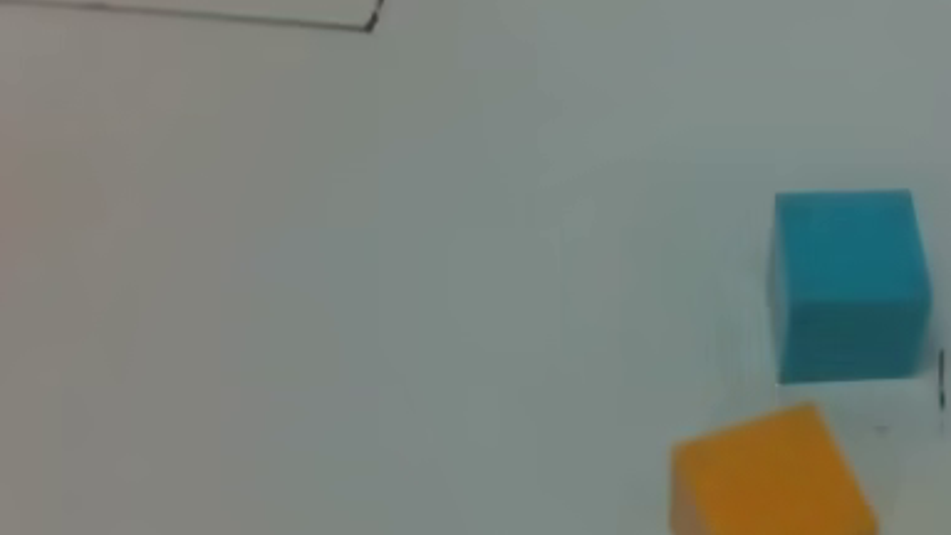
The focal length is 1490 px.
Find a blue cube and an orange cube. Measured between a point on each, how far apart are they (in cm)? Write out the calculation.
Blue cube: at (853, 283), depth ≈ 41.4 cm
Orange cube: at (773, 516), depth ≈ 36.9 cm
Offset in the image plane ≈ 6.5 cm
Depth offset = 41.4 - 36.9 = 4.5 cm
Straight-line distance = sqrt(offset in the image plane^2 + depth offset^2) = sqrt(6.5^2 + 4.5^2) = 7.9 cm
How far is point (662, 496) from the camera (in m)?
0.417
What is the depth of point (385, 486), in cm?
41.8
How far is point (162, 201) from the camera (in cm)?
48.9
